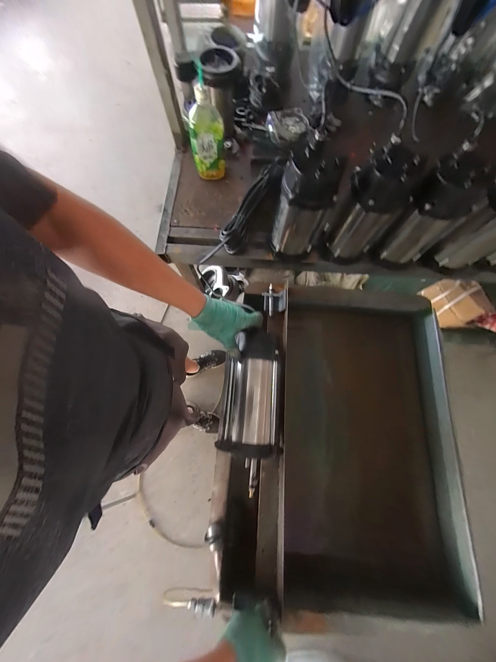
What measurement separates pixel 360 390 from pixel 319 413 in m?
0.170

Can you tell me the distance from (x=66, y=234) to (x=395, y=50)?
1.194m

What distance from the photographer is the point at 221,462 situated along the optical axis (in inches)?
20.34

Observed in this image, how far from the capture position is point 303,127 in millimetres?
777

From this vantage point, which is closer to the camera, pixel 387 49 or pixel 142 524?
pixel 387 49

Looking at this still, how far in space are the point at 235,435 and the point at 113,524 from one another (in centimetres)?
131.4

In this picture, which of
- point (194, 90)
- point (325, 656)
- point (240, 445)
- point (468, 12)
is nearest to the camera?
point (240, 445)

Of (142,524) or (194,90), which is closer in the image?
(194,90)

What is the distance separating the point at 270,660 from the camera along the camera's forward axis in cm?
35.3

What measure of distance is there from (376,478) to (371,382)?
0.298 meters

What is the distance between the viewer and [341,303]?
64.6cm

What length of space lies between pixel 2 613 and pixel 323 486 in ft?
2.190

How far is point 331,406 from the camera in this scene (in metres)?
0.788

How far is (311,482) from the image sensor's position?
0.642 m

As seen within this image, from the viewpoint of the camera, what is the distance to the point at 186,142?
807 millimetres

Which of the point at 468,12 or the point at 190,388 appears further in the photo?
the point at 190,388

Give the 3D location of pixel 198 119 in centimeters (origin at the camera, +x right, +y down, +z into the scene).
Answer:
(-14.3, -60.6, 60.9)

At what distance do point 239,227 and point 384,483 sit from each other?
85.6cm

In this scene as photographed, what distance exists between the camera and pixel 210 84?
2.141 feet

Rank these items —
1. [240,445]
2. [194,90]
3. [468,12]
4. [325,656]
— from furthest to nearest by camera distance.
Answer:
1. [325,656]
2. [194,90]
3. [468,12]
4. [240,445]

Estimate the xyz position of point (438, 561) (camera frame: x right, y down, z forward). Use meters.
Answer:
(0.430, 0.520, 0.480)

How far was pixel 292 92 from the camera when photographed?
822 millimetres

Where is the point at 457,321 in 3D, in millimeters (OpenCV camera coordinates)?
(1236, -55, 1249)
